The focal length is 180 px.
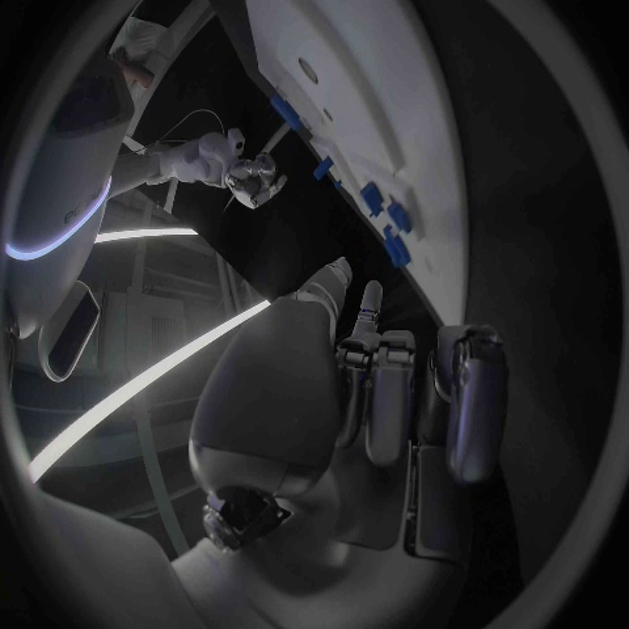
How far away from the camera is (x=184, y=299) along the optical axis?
223.2cm

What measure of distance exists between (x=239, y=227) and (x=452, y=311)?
1.507m

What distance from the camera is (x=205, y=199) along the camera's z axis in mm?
1128

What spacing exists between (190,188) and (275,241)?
0.828 m

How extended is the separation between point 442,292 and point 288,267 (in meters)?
1.341

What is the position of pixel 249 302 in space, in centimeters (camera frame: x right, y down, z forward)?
(-106.0, -18.3, 268.9)

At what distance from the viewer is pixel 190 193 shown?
3.636 ft

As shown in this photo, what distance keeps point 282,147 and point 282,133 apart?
0.563 ft

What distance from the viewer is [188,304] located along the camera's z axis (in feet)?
7.372

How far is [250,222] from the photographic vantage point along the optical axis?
1.295 m

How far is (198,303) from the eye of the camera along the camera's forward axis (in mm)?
2396

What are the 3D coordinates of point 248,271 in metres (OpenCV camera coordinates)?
(-0.601, -0.313, 1.478)

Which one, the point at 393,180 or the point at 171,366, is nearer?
the point at 393,180

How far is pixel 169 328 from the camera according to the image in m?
1.955

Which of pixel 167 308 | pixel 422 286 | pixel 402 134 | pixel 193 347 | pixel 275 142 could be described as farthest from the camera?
pixel 167 308

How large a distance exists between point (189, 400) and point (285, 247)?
2.012 m

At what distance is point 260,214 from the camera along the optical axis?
1.265 m

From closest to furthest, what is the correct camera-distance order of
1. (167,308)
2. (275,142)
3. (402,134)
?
(402,134)
(275,142)
(167,308)

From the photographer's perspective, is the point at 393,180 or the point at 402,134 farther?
the point at 393,180

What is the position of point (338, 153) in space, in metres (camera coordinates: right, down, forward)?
(0.034, -0.205, 0.235)

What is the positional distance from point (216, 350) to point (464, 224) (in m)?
2.849

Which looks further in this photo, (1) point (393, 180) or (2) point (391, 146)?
(1) point (393, 180)

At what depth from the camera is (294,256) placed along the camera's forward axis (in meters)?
1.361
